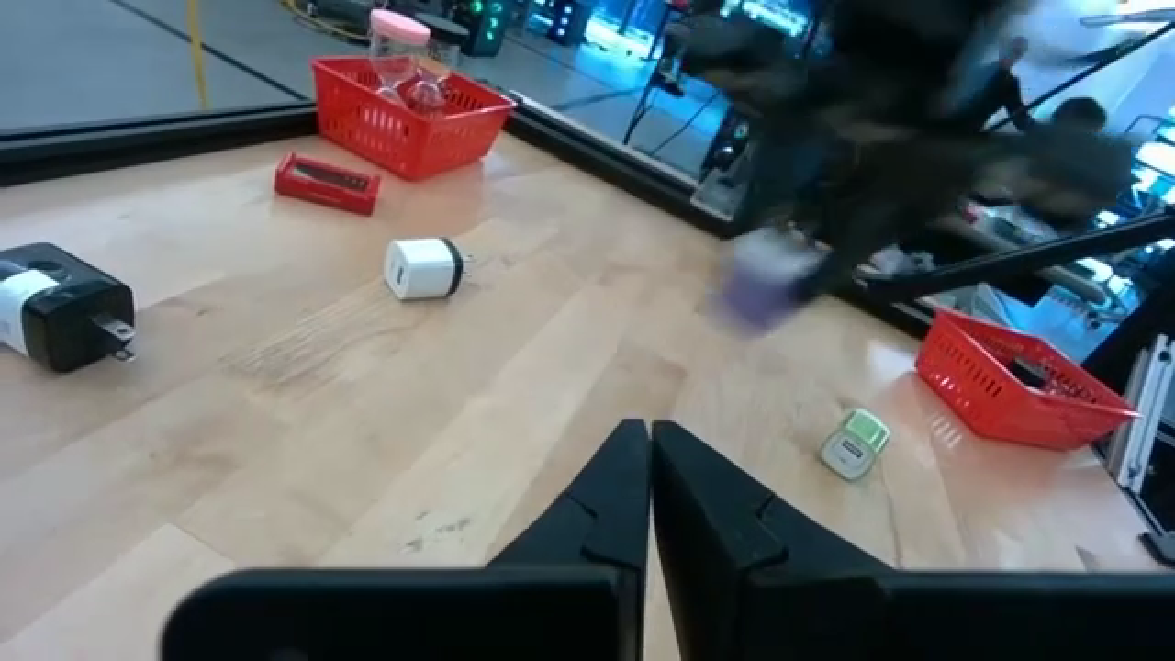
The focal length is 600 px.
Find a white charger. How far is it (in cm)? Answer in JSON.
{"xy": [426, 263], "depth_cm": 32.8}
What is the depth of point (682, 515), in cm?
8.1
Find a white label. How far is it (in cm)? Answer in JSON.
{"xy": [22, 291], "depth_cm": 20.5}
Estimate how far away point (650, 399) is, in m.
0.348
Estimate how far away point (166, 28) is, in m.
2.754
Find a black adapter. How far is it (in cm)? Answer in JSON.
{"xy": [67, 305], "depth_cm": 20.9}
